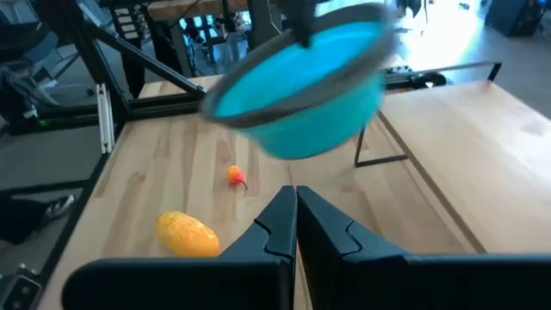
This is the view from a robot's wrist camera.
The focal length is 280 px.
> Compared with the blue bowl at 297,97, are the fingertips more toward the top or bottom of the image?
Bottom.
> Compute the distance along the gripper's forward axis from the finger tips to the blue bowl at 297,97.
Approximately 4.2 inches.
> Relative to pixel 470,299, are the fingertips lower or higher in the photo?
Higher.
